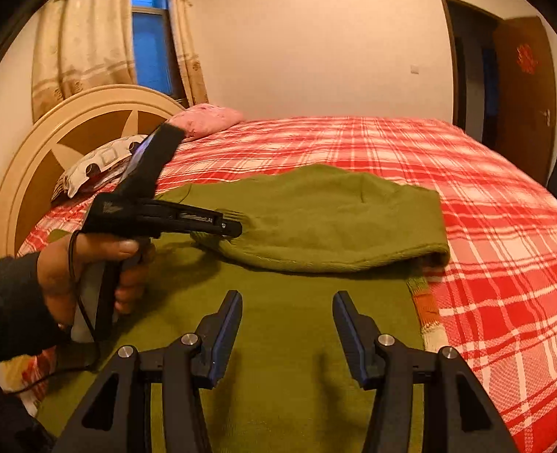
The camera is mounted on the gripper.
1. Depth estimate for pixel (103, 263), please. I need it in m.
0.142
2. camera to pixel (234, 82) distance pls
I need it in m.
1.847
3. Estimate the camera's range to pixel (474, 244). I need it in m.
0.194
4. Can you tell me whether pixel (105, 259) or pixel (239, 75) is closer to the camera?
pixel (105, 259)
5. How far is pixel (277, 116) from me, looking through this camera in m?
2.008
